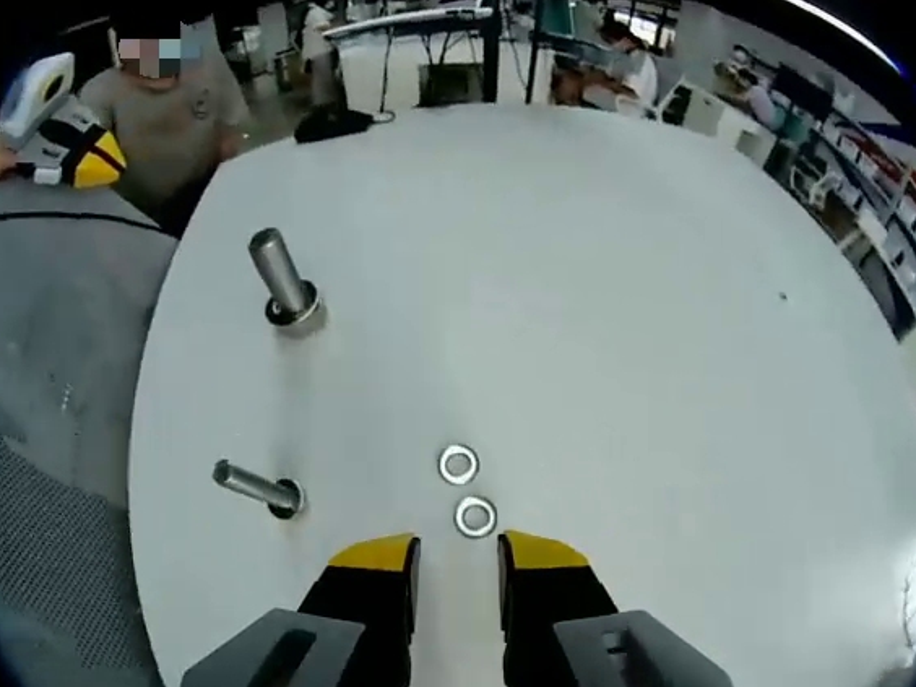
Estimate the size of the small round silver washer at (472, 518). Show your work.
True size ≈ 1.9 cm
Edge pixels: (455, 518), (496, 518)
Size in pixels = 496 - 455 = 41 px
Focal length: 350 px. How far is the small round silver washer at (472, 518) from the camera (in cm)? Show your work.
Depth = focal length · true size / size in pixels = 350 · 1.9 / 41 = 16.2 cm
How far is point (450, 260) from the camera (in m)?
0.23
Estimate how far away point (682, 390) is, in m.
0.17
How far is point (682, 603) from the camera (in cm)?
11.7
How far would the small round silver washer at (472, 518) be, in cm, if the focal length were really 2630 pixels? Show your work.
Depth = focal length · true size / size in pixels = 2630 · 1.9 / 41 = 121.9 cm
